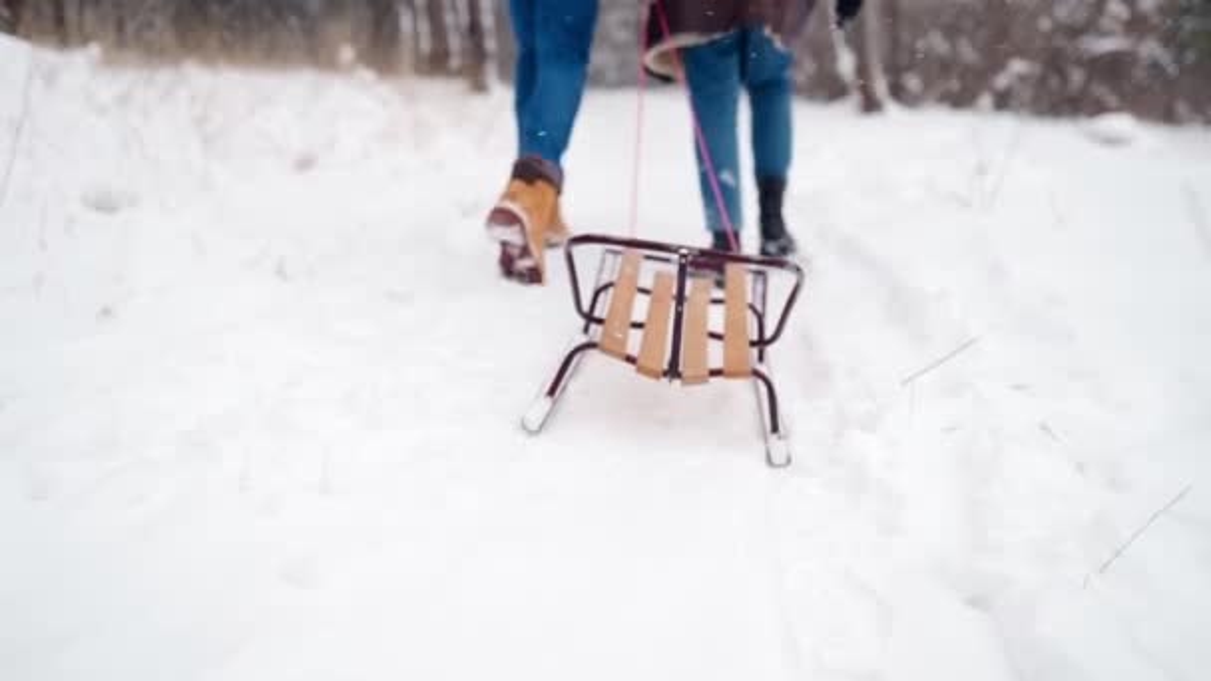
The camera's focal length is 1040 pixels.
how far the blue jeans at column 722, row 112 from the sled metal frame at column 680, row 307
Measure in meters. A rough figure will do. 0.7 m
